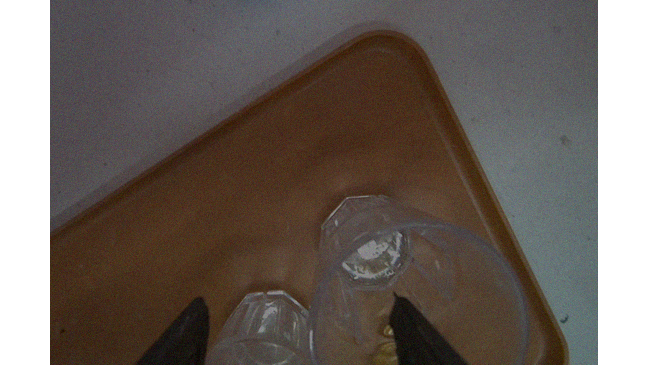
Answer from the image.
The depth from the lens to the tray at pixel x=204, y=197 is 19.2 cm.
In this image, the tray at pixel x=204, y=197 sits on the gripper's left.
